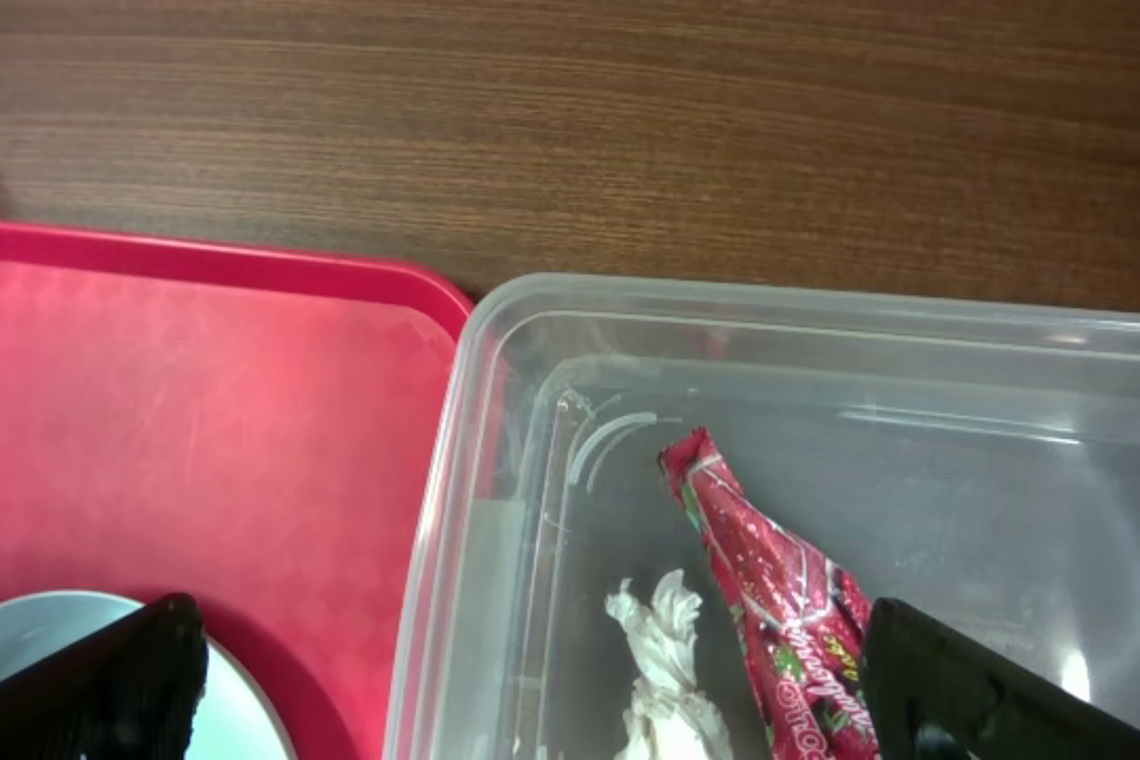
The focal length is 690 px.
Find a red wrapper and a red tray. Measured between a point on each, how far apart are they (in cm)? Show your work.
Red wrapper: pixel (799, 602), depth ≈ 21.3 cm
Red tray: pixel (150, 402), depth ≈ 27.4 cm
Difference across the image ≈ 24.4 cm
Depth difference = 27.4 - 21.3 = 6.1 cm
Total distance = √(difference across the image² + depth difference²) = √(24.4² + 6.1²) = 25.2 cm
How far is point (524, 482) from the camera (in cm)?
23.7
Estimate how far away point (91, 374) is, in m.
0.280
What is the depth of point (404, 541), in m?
0.252
